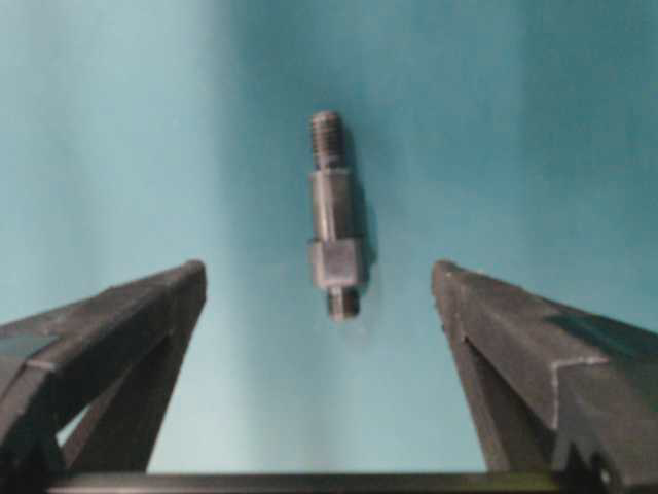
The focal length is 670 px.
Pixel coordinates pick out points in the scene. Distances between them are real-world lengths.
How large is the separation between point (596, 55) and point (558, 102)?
19 mm

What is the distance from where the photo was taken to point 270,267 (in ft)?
0.760

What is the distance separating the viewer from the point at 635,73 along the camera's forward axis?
216mm

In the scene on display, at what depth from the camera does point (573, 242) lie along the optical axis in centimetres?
22.5

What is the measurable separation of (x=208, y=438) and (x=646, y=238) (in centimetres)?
16.9

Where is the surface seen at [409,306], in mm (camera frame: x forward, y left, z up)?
(232, -29, -17)

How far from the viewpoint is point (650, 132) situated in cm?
21.9

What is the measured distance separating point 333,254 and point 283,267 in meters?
0.022

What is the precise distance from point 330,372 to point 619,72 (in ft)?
0.455

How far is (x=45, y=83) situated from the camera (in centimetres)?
22.5

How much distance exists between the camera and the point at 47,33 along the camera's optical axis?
22.2 cm

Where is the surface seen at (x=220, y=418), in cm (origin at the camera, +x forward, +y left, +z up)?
(24.4, 3.8, -5.9)

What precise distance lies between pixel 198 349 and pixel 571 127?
14.8 centimetres

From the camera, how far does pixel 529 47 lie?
8.47 inches

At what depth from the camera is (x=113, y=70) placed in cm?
22.3

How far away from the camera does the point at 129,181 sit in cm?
22.9

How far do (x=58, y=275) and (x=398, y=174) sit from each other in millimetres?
125

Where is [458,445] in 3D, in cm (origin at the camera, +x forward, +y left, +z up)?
(24.2, -4.8, -6.8)
